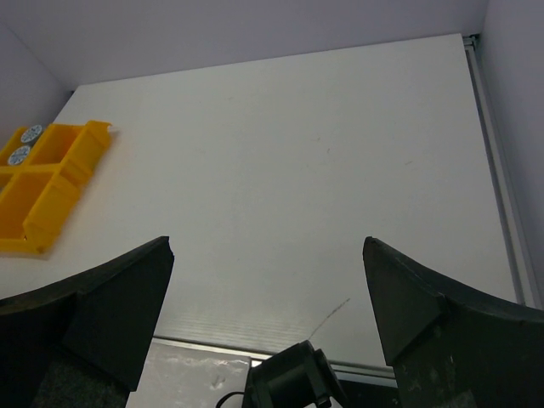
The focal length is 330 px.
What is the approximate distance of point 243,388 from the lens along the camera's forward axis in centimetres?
45.0

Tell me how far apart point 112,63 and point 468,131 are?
94.9 cm

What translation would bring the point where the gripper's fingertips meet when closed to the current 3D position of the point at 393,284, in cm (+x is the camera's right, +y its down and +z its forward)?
(4.4, 0.8, -3.9)

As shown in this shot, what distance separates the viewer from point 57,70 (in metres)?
1.024

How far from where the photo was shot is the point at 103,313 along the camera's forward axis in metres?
0.092

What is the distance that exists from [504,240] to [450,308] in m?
0.495

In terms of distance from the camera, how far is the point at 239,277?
1.792 feet

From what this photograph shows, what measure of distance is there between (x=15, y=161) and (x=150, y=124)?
0.317m

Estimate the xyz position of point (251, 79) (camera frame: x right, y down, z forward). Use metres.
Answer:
(-0.071, -0.307, 0.837)

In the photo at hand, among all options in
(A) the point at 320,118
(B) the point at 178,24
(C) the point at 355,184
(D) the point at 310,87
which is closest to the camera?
(C) the point at 355,184

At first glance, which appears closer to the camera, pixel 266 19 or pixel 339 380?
pixel 339 380

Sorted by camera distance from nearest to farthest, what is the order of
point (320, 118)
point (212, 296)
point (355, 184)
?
point (212, 296)
point (355, 184)
point (320, 118)

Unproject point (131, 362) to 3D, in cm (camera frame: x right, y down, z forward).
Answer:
(-4.9, 5.3, 10.9)

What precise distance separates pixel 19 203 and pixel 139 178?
27.1 cm

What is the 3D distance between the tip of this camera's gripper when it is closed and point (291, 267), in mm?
394

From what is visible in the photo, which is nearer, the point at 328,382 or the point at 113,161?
the point at 328,382

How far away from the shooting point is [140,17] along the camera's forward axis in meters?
0.830

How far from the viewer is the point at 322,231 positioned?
1.815 ft

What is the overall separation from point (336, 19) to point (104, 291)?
82.1cm

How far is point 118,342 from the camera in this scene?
101mm

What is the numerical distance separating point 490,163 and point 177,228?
564 millimetres

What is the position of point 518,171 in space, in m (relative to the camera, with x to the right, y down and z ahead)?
(0.382, -0.048, 0.526)

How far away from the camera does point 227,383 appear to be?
459mm

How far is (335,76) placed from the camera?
29.92 inches

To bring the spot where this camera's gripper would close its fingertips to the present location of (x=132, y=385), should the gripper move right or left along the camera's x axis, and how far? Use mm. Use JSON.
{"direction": "left", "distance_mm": 44}

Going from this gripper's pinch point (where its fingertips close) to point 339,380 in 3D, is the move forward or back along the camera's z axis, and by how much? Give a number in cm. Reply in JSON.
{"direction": "forward", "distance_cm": 27.7}

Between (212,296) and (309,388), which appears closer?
(309,388)
